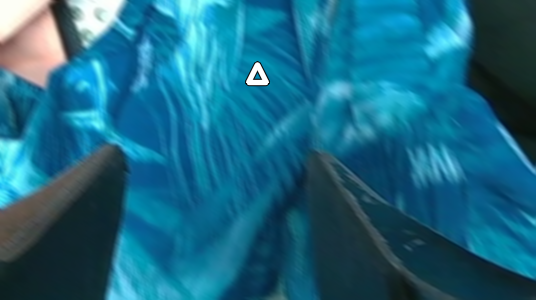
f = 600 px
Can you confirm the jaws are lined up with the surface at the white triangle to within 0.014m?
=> no
